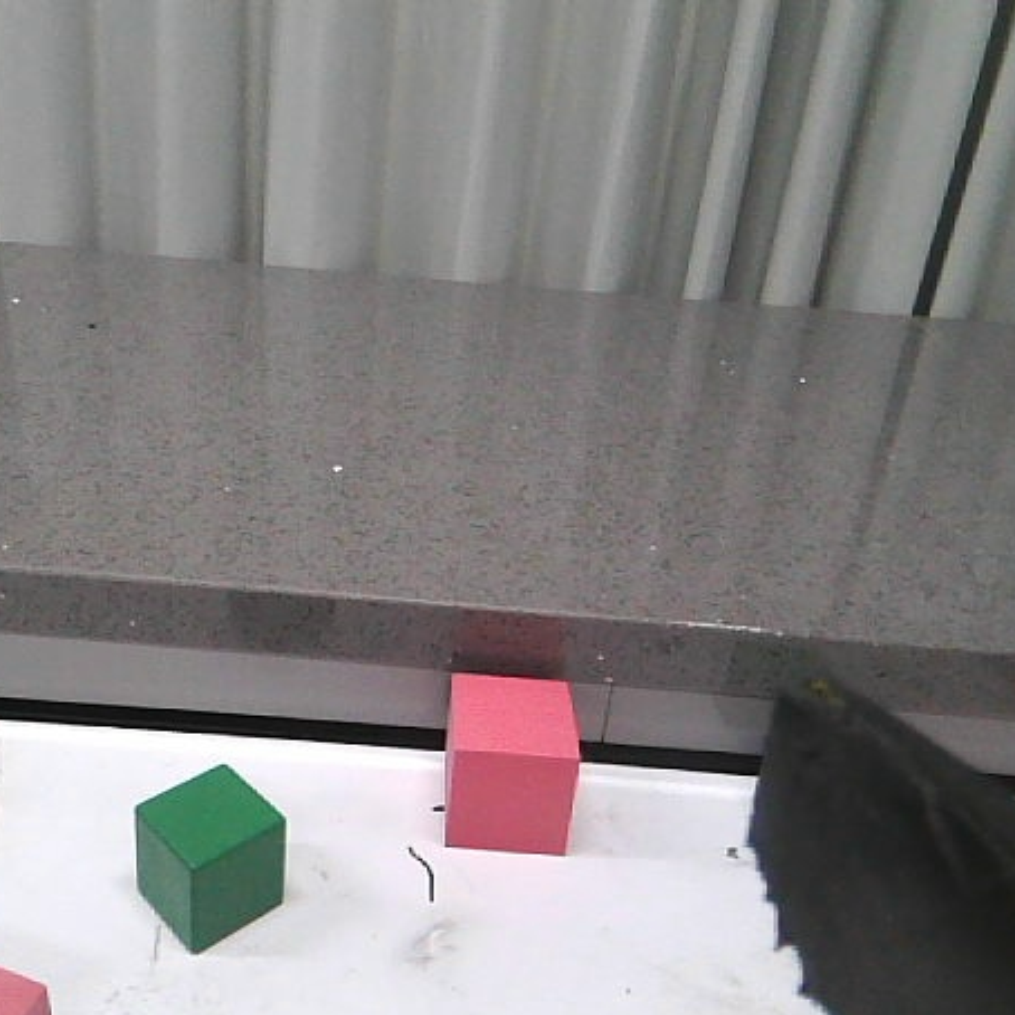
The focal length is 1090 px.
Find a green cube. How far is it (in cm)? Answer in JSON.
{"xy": [209, 852], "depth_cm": 45.5}
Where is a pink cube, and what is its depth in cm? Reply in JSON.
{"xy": [510, 763], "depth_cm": 50.8}
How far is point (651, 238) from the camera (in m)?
1.134
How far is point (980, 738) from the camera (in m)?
0.587
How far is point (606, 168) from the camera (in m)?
1.073
